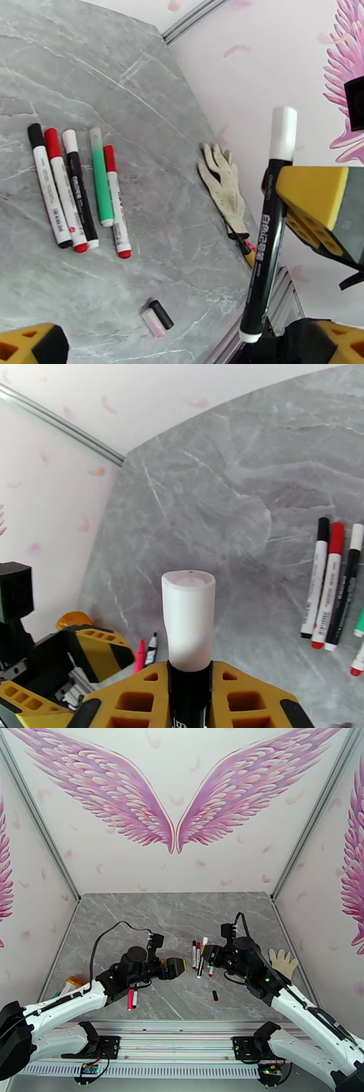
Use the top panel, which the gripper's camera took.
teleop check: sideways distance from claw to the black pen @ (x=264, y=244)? Right: 4.2cm
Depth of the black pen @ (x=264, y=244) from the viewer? ~15.2cm
